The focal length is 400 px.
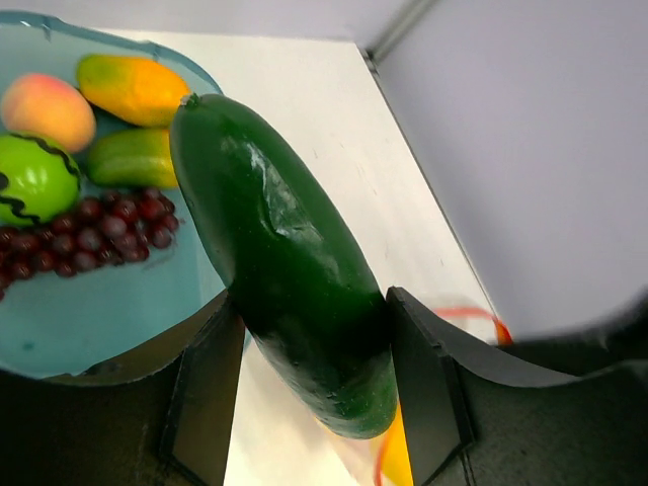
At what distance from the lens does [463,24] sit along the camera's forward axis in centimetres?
68.6

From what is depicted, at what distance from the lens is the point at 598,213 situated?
0.614 metres

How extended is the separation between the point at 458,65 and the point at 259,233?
74.0 centimetres

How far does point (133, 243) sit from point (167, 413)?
34.7cm

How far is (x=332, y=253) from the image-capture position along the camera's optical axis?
0.112m

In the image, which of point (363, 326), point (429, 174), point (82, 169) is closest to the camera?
point (363, 326)

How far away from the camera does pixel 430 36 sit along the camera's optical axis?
73.6cm

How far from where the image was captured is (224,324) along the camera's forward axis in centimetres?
10.9

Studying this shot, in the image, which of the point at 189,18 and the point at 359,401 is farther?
the point at 189,18

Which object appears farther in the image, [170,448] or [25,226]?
[25,226]

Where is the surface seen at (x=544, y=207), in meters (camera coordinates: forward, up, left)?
(0.673, 0.068, -0.376)

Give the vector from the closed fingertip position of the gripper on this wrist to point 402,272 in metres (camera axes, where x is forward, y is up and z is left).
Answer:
(0.479, -0.022, -0.124)

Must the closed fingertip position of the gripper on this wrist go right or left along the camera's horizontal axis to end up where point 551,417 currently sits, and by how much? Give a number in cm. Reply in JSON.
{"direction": "right", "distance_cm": 2.9}

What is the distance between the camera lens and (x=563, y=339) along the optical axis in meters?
0.276

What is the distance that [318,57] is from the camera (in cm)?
69.9

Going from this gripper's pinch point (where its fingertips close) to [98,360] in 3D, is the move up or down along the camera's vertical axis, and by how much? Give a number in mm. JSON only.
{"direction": "down", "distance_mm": 91}

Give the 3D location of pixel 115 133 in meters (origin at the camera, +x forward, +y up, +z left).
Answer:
(0.412, 0.119, 0.221)

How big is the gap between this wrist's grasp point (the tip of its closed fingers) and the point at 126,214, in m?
0.293

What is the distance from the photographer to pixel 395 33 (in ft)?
2.545

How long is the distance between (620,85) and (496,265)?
0.353m

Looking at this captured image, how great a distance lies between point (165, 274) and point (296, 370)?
1.147 ft

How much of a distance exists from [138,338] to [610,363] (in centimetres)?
40.5

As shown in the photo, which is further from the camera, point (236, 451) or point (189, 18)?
point (189, 18)

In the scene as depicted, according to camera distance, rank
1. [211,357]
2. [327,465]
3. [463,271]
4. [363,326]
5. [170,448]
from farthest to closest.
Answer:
[463,271], [327,465], [363,326], [211,357], [170,448]

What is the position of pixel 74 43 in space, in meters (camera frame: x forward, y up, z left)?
(0.395, 0.206, 0.254)

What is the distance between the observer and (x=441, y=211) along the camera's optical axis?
75.4 cm

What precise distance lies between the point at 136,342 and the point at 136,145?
20.4 centimetres
